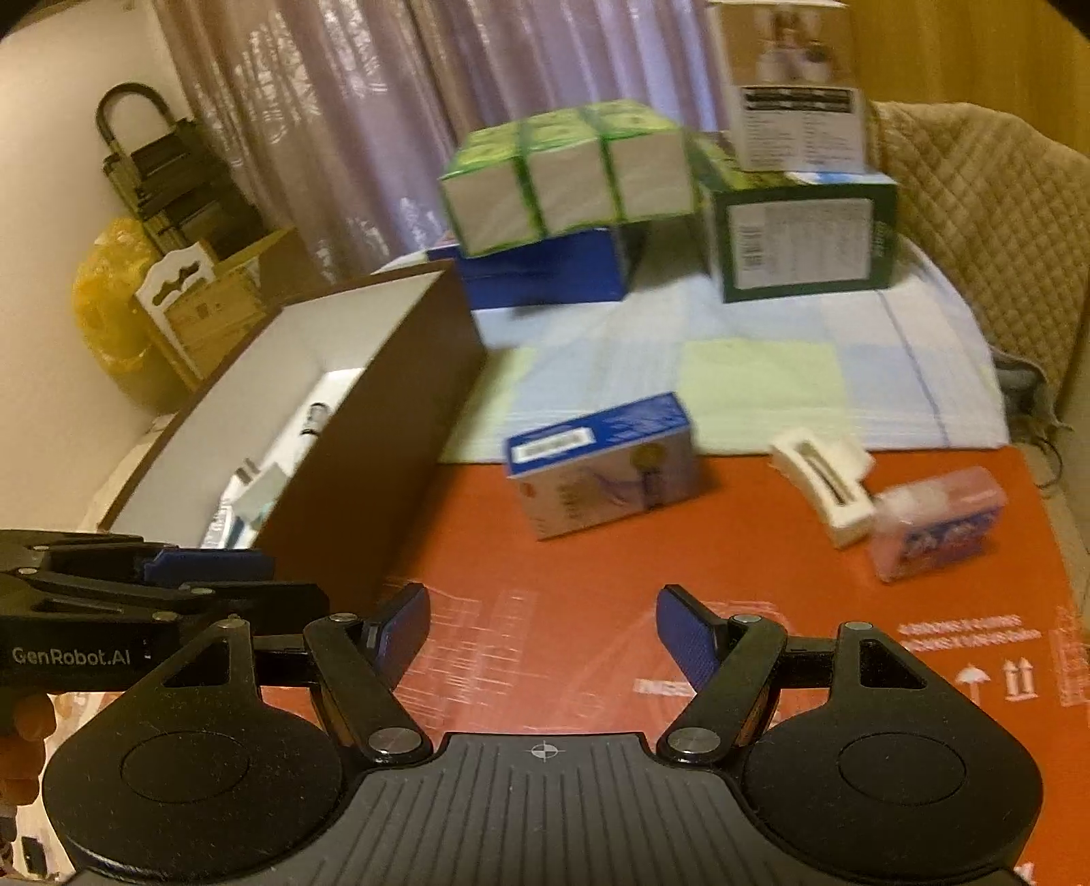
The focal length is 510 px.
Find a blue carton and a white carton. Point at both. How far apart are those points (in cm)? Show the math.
Blue carton: at (605, 464), depth ≈ 31.4 cm
White carton: at (790, 89), depth ≈ 33.1 cm
Offset across the image ≈ 39.7 cm
Depth offset = 33.1 − 31.4 = 1.7 cm
Distance = √(offset across the image² + depth offset²) = √(39.7² + 1.7²) = 39.7 cm
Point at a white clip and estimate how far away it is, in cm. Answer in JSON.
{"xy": [825, 477], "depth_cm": 30.4}
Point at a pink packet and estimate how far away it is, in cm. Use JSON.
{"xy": [939, 525], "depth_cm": 21.7}
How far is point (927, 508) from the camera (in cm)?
22.3
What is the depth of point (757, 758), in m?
0.051
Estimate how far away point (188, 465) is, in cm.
41.7
